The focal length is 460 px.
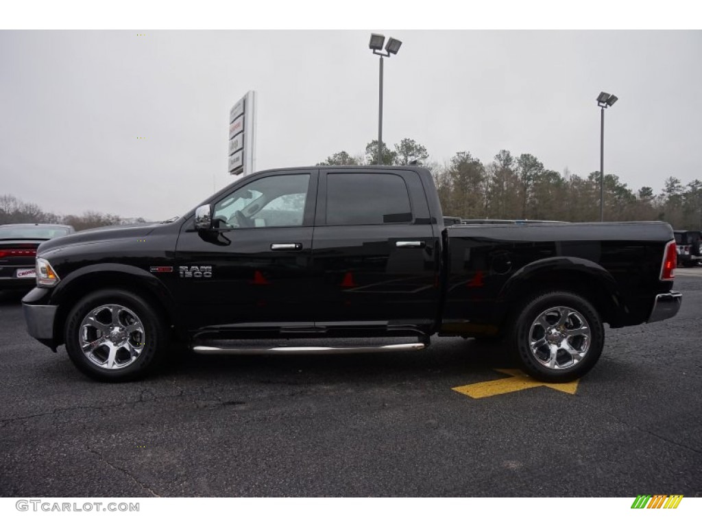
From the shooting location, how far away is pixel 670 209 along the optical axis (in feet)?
186

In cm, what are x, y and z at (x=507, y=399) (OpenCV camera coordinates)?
(120, 105, 356)

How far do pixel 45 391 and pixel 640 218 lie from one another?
199 feet

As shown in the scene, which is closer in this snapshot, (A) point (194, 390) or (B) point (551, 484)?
(B) point (551, 484)

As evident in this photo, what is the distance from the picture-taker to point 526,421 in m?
3.14

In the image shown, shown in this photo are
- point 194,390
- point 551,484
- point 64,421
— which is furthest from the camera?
point 194,390

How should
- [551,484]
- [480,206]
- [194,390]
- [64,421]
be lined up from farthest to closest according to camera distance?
1. [480,206]
2. [194,390]
3. [64,421]
4. [551,484]

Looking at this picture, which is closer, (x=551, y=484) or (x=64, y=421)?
(x=551, y=484)

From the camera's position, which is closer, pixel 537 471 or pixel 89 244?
pixel 537 471

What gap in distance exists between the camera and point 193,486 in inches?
91.1

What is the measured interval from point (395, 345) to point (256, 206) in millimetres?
1697

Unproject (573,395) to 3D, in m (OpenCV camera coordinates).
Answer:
(1.76, 1.04, 3.66)

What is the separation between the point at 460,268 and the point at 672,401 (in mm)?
1866

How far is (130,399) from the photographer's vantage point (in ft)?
11.7

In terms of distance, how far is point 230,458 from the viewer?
260 centimetres

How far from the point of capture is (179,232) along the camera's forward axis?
13.0ft

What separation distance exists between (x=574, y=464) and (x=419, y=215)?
2.20 m

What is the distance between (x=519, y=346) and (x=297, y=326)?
1.88 m

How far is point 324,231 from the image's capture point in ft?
13.0

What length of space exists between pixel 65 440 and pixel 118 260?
1536 millimetres

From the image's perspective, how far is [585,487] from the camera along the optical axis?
91.0 inches

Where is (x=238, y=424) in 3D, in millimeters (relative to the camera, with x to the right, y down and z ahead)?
(-753, 1074, 3094)

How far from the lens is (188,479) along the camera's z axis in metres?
2.39
